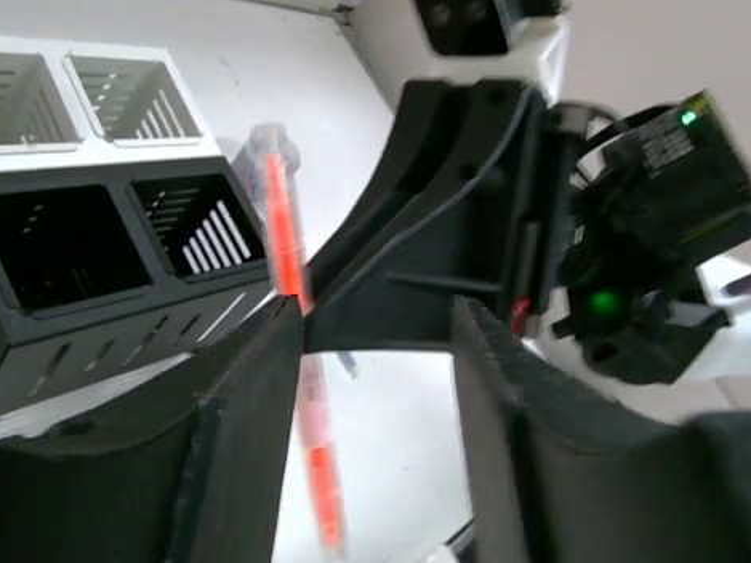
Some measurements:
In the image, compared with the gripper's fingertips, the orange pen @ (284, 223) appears higher.
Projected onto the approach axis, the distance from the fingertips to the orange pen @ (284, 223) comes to 0.027 m.
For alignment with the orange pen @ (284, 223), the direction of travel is left.
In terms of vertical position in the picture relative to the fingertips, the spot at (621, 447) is further down.
